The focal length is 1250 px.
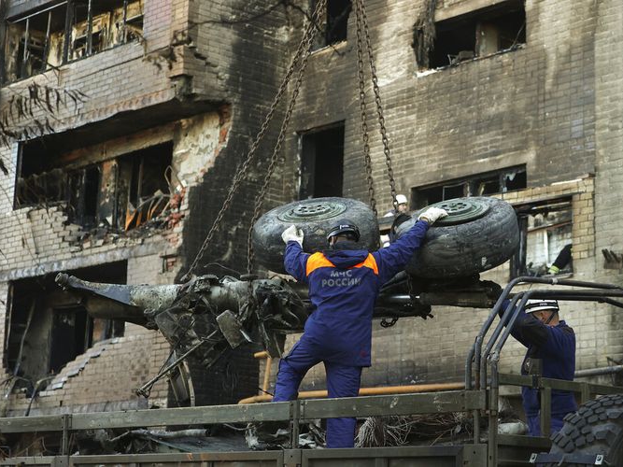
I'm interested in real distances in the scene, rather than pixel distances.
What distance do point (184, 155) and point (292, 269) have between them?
36.6 feet

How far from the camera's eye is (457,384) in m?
15.1

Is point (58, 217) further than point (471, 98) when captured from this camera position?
Yes

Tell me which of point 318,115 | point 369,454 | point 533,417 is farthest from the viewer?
point 318,115

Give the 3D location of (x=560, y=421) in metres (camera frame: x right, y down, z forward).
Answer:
(1.79, 1.35, 8.94)

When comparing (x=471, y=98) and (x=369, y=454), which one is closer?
(x=369, y=454)

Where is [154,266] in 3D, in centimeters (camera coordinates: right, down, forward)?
(-242, 51, 1929)

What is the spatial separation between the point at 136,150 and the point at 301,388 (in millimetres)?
5790

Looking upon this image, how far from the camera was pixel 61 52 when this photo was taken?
23.3m

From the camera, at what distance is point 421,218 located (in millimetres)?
8959

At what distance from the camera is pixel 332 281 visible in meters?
8.71

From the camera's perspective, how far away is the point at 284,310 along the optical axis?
32.8 feet

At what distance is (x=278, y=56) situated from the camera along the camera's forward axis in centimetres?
2006

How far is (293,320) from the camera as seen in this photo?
33.0 ft

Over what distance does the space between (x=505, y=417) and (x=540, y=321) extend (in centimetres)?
505

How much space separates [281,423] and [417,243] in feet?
5.17

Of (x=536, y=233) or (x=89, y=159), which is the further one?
(x=89, y=159)

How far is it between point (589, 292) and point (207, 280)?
3.66m

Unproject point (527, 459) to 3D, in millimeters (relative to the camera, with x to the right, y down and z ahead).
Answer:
(1288, 1352, 7454)

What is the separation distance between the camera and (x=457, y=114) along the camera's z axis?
56.5ft

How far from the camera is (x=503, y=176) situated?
54.4 ft

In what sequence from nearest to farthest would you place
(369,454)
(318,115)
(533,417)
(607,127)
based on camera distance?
(369,454), (533,417), (607,127), (318,115)

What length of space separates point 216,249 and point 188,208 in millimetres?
768
